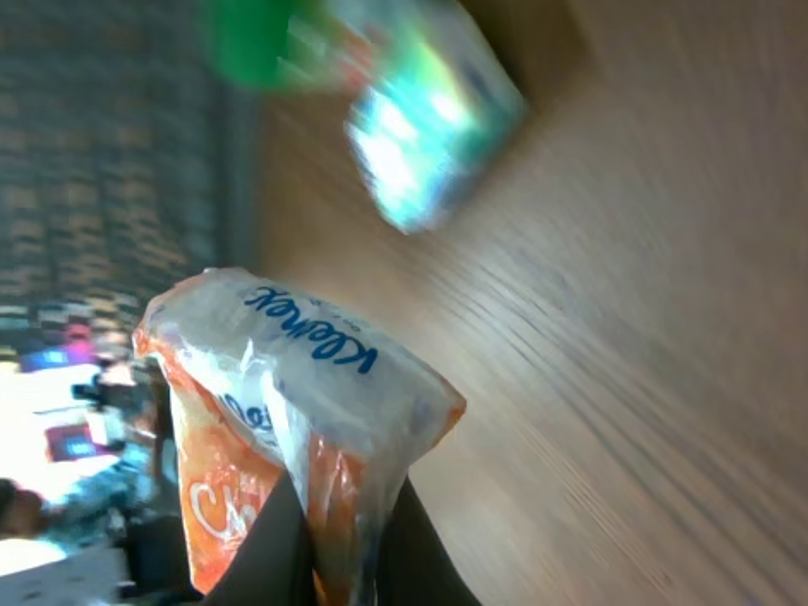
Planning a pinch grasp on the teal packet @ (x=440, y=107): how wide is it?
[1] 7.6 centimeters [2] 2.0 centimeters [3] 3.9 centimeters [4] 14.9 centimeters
1

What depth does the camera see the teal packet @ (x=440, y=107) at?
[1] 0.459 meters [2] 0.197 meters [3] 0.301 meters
2

